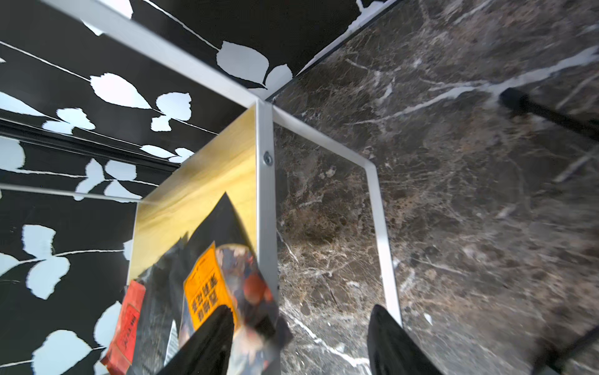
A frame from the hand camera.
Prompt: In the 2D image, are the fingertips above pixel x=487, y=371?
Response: Yes.

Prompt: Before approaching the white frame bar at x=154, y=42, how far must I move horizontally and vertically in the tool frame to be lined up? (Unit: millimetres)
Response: Shift 64 mm to the left and 102 mm up.

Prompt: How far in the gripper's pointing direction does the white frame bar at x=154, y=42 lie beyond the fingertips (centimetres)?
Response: 4.8 cm from the fingertips.

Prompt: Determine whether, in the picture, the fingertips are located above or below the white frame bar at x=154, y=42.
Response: In the picture, the fingertips are below the white frame bar at x=154, y=42.

